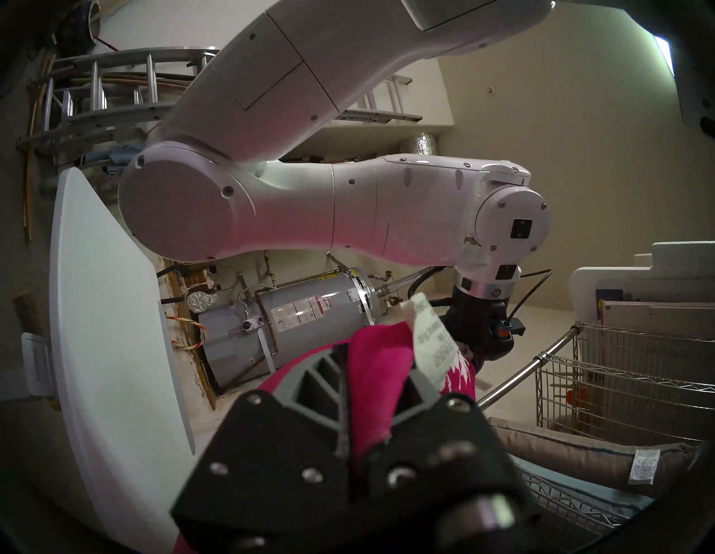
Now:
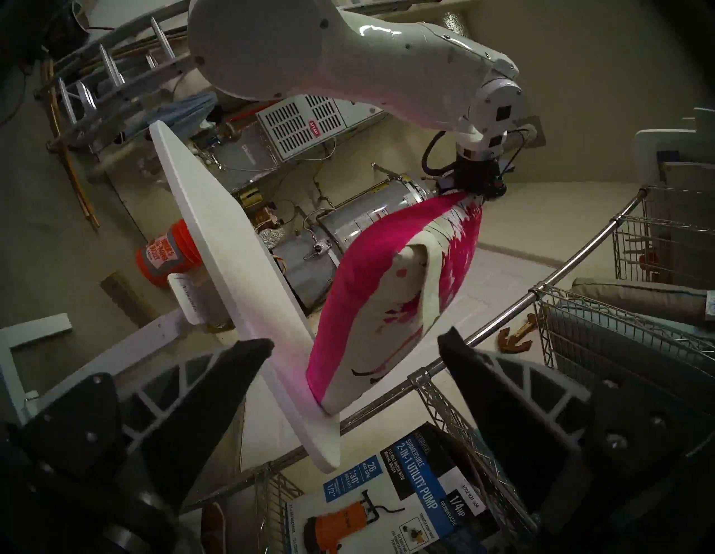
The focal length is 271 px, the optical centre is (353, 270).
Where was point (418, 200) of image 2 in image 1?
[362, 298]
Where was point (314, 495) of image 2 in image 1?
out of view
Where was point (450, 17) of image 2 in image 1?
[424, 138]
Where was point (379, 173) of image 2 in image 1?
[331, 262]
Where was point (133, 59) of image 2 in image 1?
[122, 88]
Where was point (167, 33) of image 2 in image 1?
[159, 75]
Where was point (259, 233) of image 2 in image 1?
[190, 294]
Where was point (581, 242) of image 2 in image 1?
[510, 366]
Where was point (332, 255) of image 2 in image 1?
[261, 336]
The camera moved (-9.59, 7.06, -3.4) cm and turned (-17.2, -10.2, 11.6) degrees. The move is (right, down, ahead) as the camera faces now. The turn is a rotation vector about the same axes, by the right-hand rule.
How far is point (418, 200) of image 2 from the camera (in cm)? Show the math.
In image 1: (362, 298)
Lens distortion: small
With the camera's turn undone = (362, 298) rotated by (17.2, 10.2, -11.6) degrees = (409, 208)
Disparity in x = 409 - 418 = -9 px, too small to triangulate
Estimated depth ≈ 224.0 cm
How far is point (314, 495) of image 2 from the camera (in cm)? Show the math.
In image 1: out of view, so can't triangulate
Estimated depth ≈ 46.0 cm
